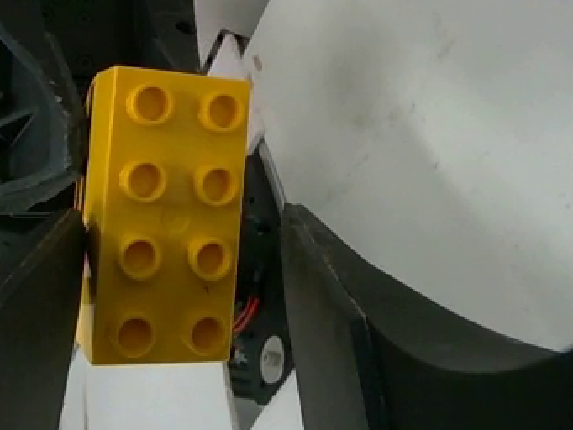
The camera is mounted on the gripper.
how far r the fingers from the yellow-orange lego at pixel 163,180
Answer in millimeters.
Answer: About 13 mm straight-line.
